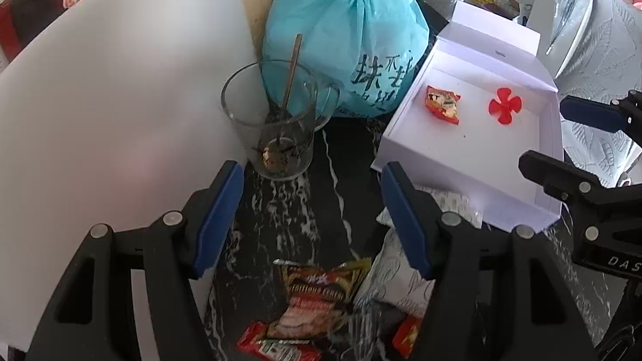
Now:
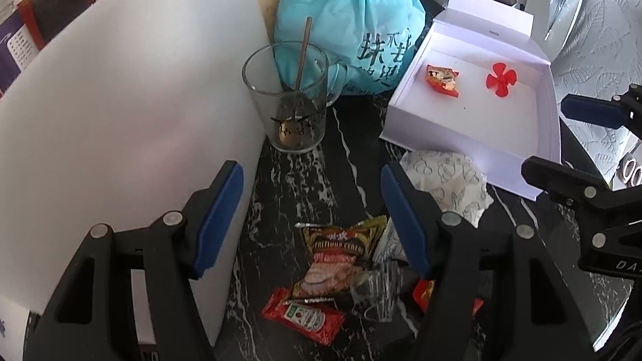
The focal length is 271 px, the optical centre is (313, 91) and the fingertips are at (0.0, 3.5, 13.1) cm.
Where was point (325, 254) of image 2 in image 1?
[302, 299]
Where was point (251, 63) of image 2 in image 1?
[232, 83]
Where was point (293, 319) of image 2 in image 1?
[268, 354]
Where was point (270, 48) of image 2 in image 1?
[256, 65]
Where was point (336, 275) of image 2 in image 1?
[313, 321]
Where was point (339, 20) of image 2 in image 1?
[332, 39]
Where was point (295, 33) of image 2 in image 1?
[284, 50]
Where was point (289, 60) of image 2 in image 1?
[277, 78]
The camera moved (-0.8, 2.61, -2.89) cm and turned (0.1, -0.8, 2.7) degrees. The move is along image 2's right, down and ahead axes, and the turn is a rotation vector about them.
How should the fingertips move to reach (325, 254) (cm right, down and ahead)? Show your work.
Match in image 1: (302, 299)
Lens distortion: too large to triangulate
Estimated depth ~ 18.6 cm
Right of the camera ~ 1.0 cm
Down from the camera ~ 12.9 cm
Offset = (right, down, depth) - fingertips = (1.0, 12.9, 18.6) - (0.0, 3.5, 13.1) = (1.0, 9.4, 5.5) cm
Between the fingers? no
